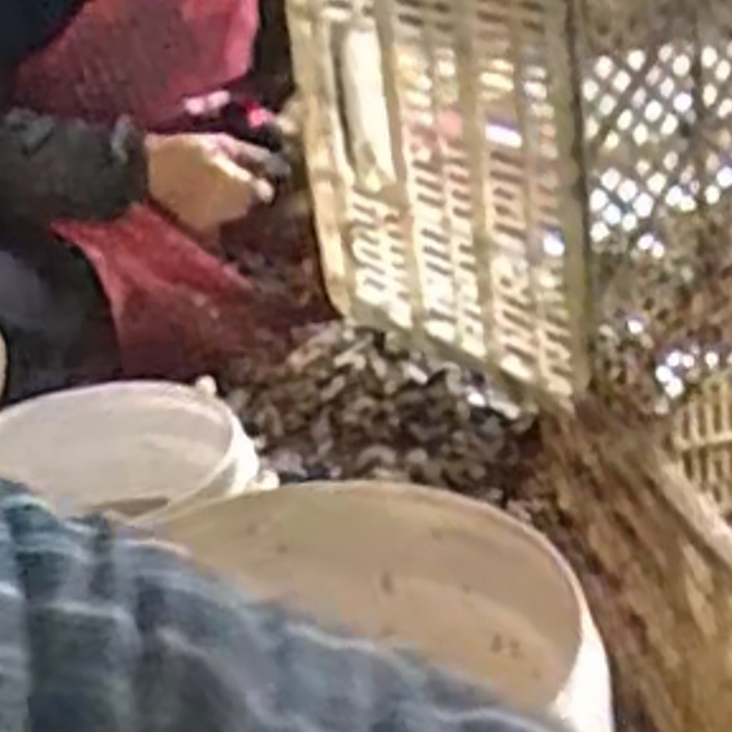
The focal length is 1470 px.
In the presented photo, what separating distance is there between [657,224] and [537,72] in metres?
0.14

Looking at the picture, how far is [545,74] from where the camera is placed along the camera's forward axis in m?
0.87

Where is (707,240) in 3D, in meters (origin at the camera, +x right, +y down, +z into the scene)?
(0.227, -0.083, 0.961)

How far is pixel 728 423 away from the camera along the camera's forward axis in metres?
1.40

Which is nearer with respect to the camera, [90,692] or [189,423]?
[90,692]

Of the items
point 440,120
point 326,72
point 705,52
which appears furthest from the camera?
point 326,72

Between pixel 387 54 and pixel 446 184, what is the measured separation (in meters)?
0.10

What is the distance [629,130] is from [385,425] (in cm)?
50.9

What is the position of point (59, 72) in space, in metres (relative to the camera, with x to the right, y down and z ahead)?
(-0.301, -0.290, 1.449)

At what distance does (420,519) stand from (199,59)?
0.77 m

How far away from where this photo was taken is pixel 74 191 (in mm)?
1403

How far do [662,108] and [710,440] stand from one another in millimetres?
586

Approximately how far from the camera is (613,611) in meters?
1.21

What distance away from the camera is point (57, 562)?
29.1cm

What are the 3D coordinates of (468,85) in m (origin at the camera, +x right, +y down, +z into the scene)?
(0.067, -0.182, 0.940)

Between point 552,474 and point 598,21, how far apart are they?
58.3 cm

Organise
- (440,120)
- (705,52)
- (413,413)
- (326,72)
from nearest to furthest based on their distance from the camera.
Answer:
1. (705,52)
2. (440,120)
3. (326,72)
4. (413,413)

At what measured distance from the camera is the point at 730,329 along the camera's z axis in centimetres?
101.1

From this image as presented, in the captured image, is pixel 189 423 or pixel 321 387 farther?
pixel 321 387

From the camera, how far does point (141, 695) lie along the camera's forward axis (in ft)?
0.90

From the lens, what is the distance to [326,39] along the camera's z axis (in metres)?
1.07

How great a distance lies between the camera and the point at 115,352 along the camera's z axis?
5.421 ft

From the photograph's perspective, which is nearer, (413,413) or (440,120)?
(440,120)
